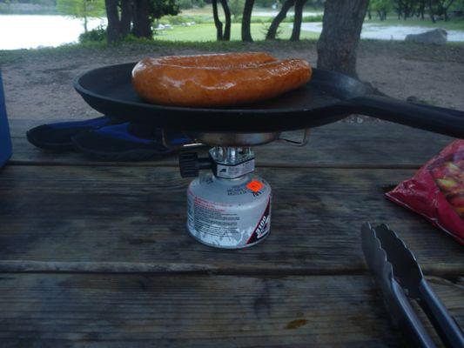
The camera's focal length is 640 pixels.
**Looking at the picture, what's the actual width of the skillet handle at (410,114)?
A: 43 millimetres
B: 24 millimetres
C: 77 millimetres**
B

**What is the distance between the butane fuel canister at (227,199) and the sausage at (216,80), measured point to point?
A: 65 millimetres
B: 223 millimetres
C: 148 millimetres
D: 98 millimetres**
C

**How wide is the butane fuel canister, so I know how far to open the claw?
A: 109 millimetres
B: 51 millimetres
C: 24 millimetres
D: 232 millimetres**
A

